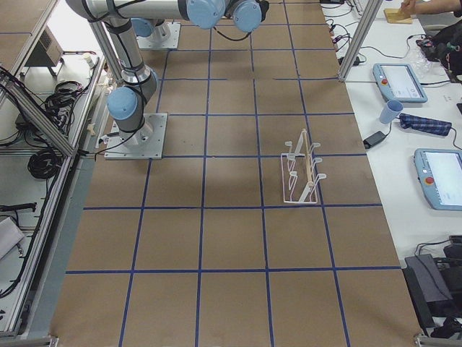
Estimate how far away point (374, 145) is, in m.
1.291
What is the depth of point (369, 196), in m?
1.082
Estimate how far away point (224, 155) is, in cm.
118.5
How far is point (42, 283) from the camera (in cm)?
168.3
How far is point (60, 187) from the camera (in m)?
1.856
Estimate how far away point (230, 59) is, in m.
1.503
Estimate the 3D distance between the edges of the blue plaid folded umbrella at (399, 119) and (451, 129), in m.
0.242
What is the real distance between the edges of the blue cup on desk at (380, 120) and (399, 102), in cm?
11.8
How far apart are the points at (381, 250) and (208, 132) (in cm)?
85.2
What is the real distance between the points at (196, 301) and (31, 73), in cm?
260.3
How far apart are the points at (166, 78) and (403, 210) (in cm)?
130.4
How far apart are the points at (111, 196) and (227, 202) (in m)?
0.472
